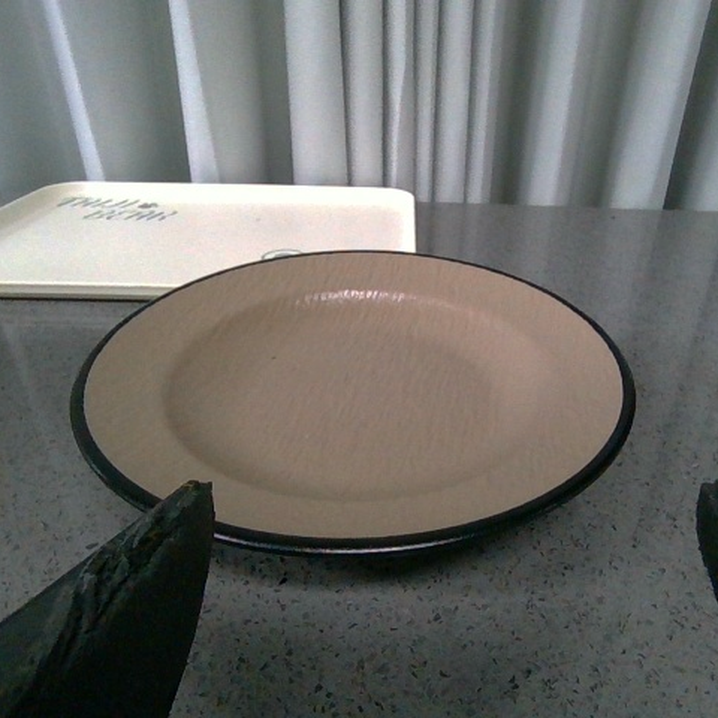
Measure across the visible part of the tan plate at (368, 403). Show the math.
True size ≈ 20.7 cm
Edges: (72, 402), (633, 402)
Apparent size = 633 - 72 = 561 px
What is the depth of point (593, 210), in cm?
62.7
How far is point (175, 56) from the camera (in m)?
0.597
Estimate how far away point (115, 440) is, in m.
0.201
